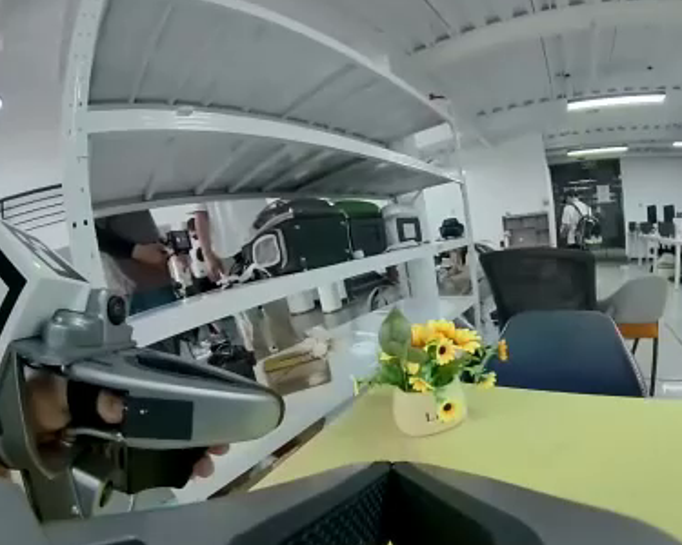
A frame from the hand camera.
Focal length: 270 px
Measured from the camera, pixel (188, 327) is 551 mm away.
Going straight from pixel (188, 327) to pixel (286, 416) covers 374 mm.
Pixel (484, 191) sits 5060 mm from the camera.
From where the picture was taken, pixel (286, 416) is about 714 mm away.
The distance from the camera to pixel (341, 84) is 1260 mm.
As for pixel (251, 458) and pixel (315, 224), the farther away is pixel (315, 224).
